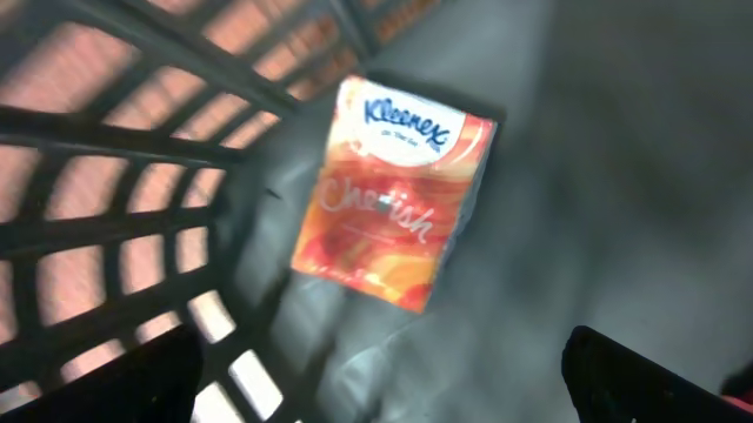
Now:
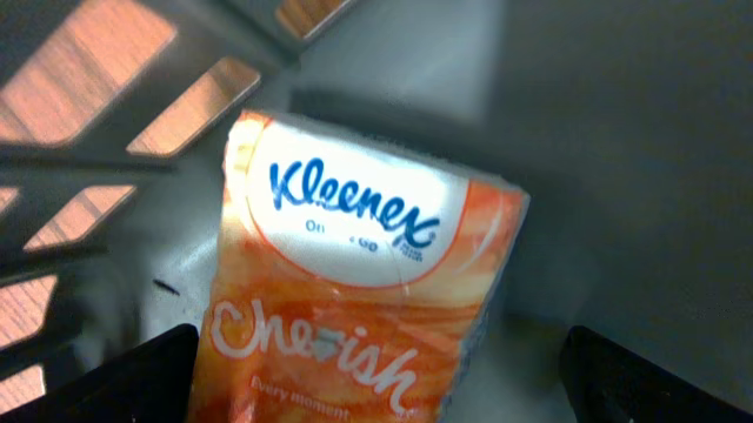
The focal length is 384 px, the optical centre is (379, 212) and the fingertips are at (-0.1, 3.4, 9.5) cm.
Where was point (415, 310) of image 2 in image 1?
[434, 183]
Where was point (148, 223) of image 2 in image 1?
[270, 151]
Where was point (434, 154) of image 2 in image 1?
[447, 103]
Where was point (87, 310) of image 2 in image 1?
[228, 202]
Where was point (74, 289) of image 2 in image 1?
[225, 186]
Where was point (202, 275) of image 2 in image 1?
[297, 187]
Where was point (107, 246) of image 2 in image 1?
[250, 160]
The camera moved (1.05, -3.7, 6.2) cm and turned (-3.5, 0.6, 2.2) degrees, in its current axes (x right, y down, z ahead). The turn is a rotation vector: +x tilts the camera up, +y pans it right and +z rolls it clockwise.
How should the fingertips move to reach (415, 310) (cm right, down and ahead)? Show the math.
In image 1: (434, 183)
Lens distortion: small
Corrected for the turn = (434, 183) rotated by (3.5, -0.6, -2.2) degrees = (429, 157)
Disparity in y = 157 - 310 = -153 px
Pixels from centre = 157 - 212 = -55 px
Depth = (focal length * move down - pixels from centre * move ahead) / disparity = (384 * (-3.7) - (-55) * 6.2) / (-153) = (-1420.8 - (-341)) / (-153) = -1079.8 / (-153) = 7.1 cm
Right of the camera = (x - centre x) * depth / focal length = (415 - 379) * 7.1 / 384 = 0.7 cm
Down from the camera = (y - centre y) * depth / focal length = (310 - 212) * 7.1 / 384 = 1.8 cm
From the fingertips = (right, down, depth) - fingertips = (0.7, 1.8, 7.1) - (-0.1, 3.4, 9.5) = (0.8, -1.6, -2.4) cm
Between the fingers? no
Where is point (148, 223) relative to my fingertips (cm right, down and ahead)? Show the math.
In image 1: (270, 151)
Lens distortion: small
Corrected for the turn = (270, 151) rotated by (3.5, -0.6, -2.2) degrees = (262, 131)
Disparity in x = 262 - 148 = 114 px
Pixels from centre = 262 - 379 = -117 px
Depth = (focal length * move right - pixels from centre * move ahead) / disparity = (384 * 1.05 - (-117) * 6.2) / 114 = (403.2 - (-725.4)) / 114 = 1128.6 / 114 = 9.9 cm
Right of the camera = (x - centre x) * depth / focal length = (148 - 379) * 9.9 / 384 = -6.0 cm
Down from the camera = (y - centre y) * depth / focal length = (223 - 212) * 9.9 / 384 = 0.3 cm
From the fingertips = (right, down, depth) - fingertips = (-6.0, 0.3, 9.9) - (-0.1, 3.4, 9.5) = (-5.9, -3.1, 0.4) cm
Between the fingers? no
